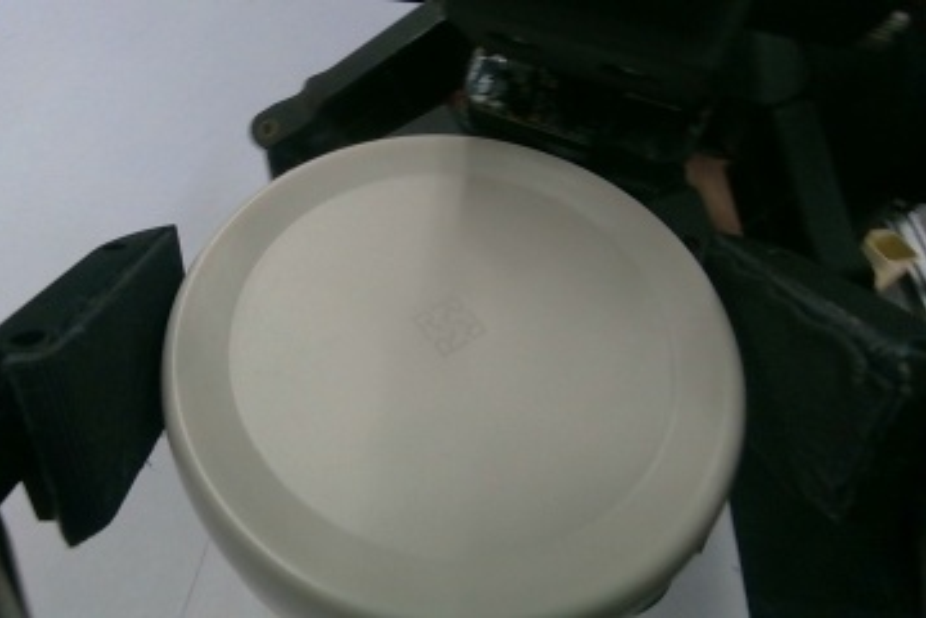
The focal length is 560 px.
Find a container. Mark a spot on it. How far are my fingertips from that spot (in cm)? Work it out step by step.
Where the fingertips would meet: pixel (428, 285), depth ≈ 10.8 cm
Container: pixel (451, 374), depth ≈ 7.7 cm
Forward = object depth - fingertip depth = 7.7 - 10.8 = -3.1 cm
Right of the fingertips ≈ 0.2 cm
Down from the fingertips ≈ 1.4 cm
Total distance = √(forward² + right² + down²) = √((-3.1)² + 0.2² + 1.4²) = 3.4 cm
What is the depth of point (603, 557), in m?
0.06
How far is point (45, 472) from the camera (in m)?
0.07
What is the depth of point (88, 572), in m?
0.20
